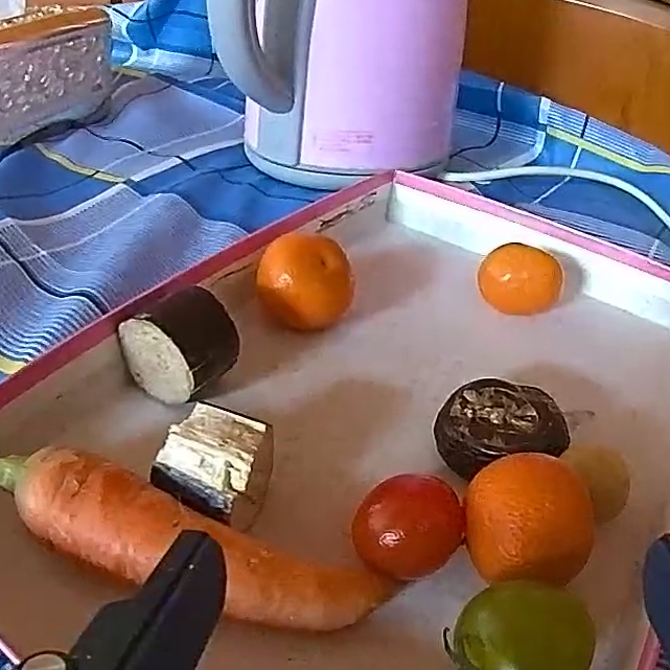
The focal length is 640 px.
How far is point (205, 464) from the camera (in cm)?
15.8
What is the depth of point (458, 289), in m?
0.309
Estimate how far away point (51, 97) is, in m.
0.402
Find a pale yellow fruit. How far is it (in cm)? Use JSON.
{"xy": [606, 482], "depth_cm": 18.8}
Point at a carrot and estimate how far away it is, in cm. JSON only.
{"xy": [105, 513], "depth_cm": 13.7}
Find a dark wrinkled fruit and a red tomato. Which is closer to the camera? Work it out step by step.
Dark wrinkled fruit: at (502, 424), depth ≈ 20.0 cm
Red tomato: at (408, 524), depth ≈ 15.9 cm
Compare the depths: 15.9 < 20.0
Answer: red tomato
